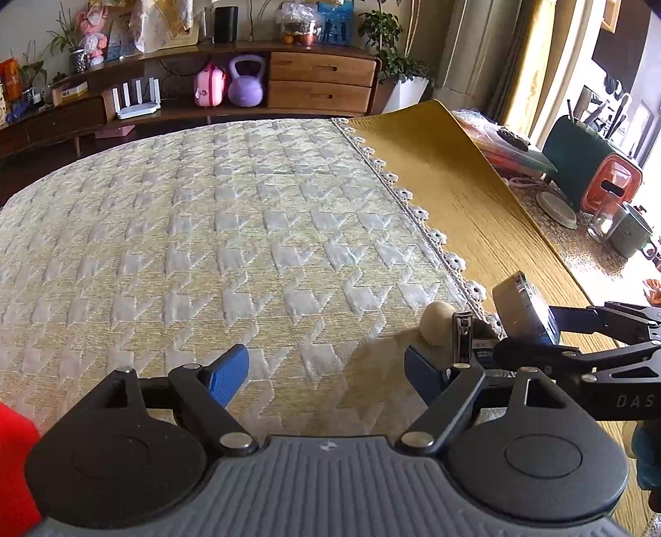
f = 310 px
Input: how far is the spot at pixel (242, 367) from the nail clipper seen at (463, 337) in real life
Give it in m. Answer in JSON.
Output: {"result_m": 0.13}
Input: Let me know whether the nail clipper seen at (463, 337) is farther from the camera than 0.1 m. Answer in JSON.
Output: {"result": true}
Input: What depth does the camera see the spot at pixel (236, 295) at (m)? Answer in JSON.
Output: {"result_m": 0.21}
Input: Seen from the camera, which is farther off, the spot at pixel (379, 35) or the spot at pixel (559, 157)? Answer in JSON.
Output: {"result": "spot at pixel (379, 35)"}
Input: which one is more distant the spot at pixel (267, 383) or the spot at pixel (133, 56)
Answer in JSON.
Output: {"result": "spot at pixel (133, 56)"}
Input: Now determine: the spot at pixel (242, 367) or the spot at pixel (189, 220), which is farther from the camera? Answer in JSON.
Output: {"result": "spot at pixel (189, 220)"}
